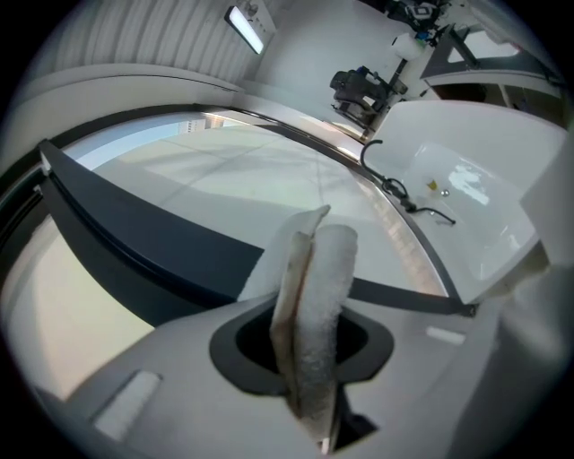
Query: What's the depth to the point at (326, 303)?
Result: 7.4 cm
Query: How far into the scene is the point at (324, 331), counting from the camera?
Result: 6.8 cm
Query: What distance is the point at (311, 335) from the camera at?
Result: 6.9 cm
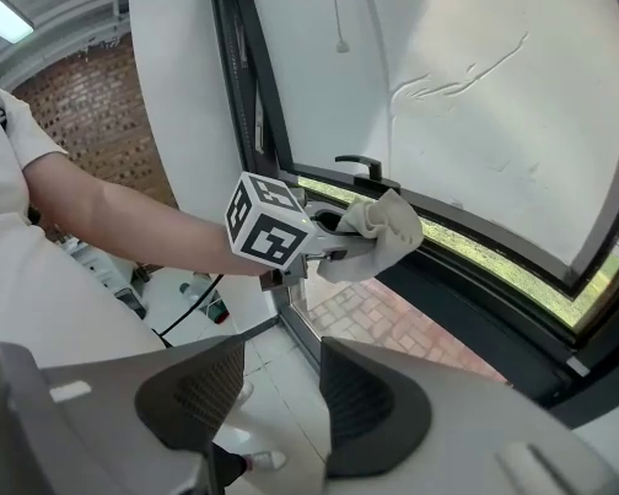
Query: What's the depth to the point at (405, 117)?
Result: 26.7 cm
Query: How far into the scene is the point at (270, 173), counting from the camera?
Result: 61.3 cm
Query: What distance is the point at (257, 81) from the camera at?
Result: 43.2 cm
